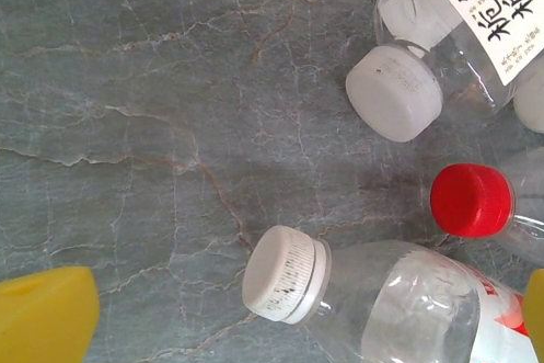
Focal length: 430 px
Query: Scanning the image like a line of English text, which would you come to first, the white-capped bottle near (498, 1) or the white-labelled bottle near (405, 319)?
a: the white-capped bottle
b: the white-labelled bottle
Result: b
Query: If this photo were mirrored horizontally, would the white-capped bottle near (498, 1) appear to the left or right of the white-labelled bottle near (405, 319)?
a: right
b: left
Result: b
